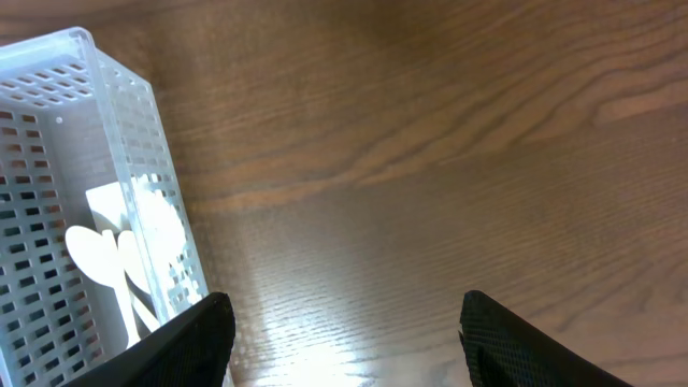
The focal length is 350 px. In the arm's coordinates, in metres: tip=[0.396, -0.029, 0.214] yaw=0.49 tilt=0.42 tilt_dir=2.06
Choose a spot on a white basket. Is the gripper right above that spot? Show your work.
White basket: pixel (82, 134)
Going straight down, the gripper lands at: (341, 228)
Offset right in the image ≈ -0.240 m
Offset up in the image ≈ 0.084 m
Image right, in the arm's axes = (cos(yaw), sin(yaw)) = (cos(0.49), sin(0.49)) = (0.882, 0.471)
Image up, in the arm's axes = (-sin(yaw), cos(yaw)) = (-0.471, 0.882)
Move = offset right × image right + offset up × image up = -0.240 × (0.882, 0.471) + 0.084 × (-0.471, 0.882) = (-0.251, -0.039) m
Target = tip + move = (0.396, -0.029) + (-0.251, -0.039) = (0.145, -0.068) m
Length of the move = √((-0.251)² + (-0.039)²) = 0.254 m
Lined up (within 0.02 m)? 0.254 ≥ 0.02, so no
